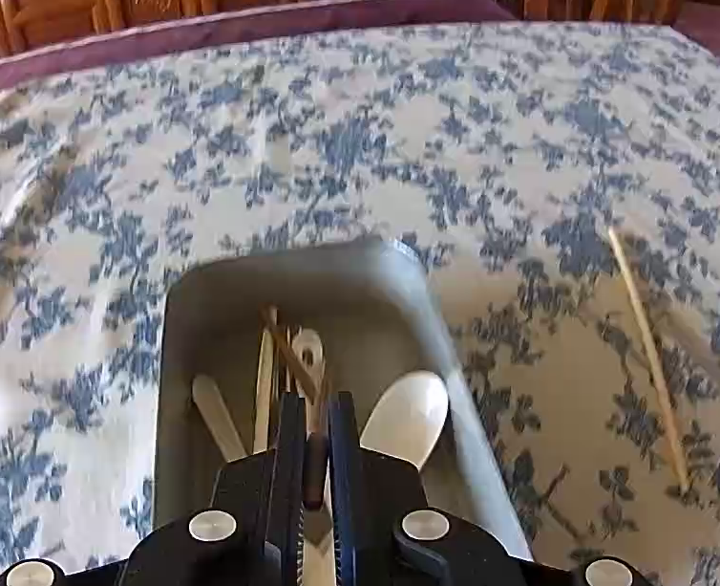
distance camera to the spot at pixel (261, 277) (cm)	29.8
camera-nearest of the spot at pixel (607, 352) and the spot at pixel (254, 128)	spot at pixel (607, 352)
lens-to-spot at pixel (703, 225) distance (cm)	38.6
